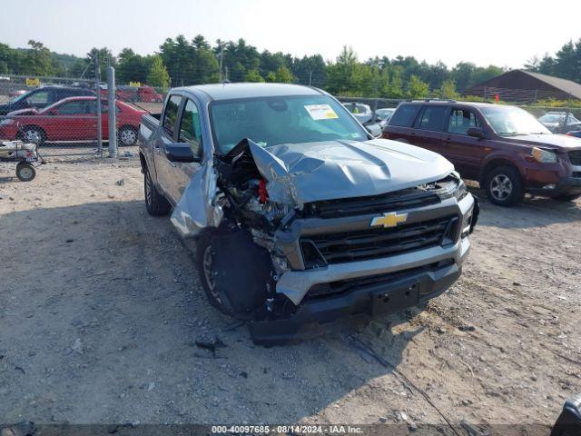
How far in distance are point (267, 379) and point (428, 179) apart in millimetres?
1856

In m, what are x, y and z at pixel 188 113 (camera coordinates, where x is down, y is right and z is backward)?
(-1.15, -1.12, -5.34)

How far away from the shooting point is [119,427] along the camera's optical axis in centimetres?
287

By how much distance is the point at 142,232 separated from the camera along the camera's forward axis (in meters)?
6.54

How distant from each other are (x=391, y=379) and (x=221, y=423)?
3.93 feet

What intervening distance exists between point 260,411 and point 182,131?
3.42m

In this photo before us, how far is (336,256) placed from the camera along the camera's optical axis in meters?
3.26

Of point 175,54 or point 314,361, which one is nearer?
point 314,361

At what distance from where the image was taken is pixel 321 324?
329cm

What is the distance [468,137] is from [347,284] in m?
6.85

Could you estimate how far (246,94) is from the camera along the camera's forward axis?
509 cm

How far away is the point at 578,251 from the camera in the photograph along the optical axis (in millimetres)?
6137

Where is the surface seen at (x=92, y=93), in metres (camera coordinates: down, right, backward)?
(-3.96, -6.29, -15.43)

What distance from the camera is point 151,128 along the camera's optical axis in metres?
7.00

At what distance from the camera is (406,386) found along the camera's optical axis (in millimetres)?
3277

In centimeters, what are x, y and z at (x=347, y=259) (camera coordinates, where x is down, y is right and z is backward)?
(28, 39, -330)

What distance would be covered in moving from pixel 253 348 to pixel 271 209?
1112 millimetres

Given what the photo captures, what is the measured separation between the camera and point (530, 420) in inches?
117

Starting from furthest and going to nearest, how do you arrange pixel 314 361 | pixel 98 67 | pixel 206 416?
pixel 98 67 → pixel 314 361 → pixel 206 416

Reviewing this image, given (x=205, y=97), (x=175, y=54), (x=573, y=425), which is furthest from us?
(x=175, y=54)

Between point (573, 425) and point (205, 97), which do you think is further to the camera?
point (205, 97)

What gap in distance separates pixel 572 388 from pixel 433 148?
23.2 feet
